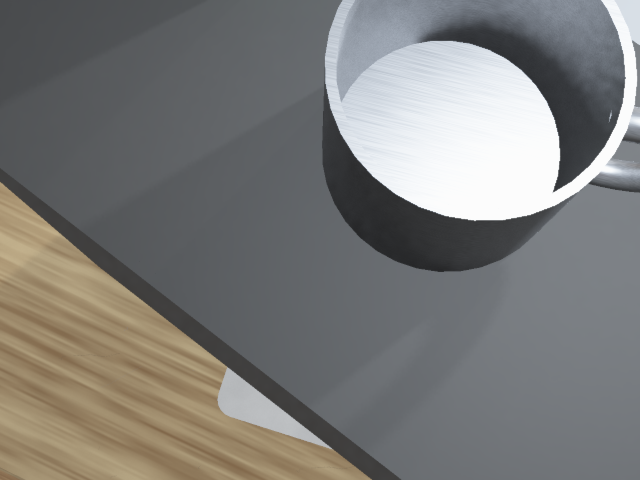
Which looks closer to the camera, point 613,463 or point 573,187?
point 573,187

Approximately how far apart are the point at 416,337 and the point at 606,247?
72mm

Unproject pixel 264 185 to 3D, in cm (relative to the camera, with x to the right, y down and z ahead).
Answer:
(-1.9, -1.9, 35.5)

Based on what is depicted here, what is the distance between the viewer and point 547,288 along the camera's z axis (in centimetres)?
34.9

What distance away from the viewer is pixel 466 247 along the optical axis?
1.011 ft

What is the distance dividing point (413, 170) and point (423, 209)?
0.081 m

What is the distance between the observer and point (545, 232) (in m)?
0.353

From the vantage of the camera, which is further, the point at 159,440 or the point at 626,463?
the point at 159,440

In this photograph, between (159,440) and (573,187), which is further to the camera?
(159,440)

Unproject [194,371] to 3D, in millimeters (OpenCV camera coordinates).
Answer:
(-96, 101, 796)

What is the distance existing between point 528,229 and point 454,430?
7.8cm

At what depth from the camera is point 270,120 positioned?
36.0cm

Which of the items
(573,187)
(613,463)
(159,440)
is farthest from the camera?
(159,440)

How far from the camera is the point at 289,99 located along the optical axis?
36.1cm

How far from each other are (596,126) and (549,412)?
0.317ft

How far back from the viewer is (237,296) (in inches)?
13.69

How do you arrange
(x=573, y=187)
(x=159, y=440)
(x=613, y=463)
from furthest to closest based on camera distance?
(x=159, y=440) → (x=613, y=463) → (x=573, y=187)

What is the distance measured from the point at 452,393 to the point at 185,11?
6.37 inches

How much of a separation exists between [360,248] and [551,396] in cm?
8.0

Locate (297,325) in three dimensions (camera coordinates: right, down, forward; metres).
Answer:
(-0.007, 0.028, 0.346)

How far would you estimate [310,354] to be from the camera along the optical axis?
0.344m

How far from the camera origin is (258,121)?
360 millimetres

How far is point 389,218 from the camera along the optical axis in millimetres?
300
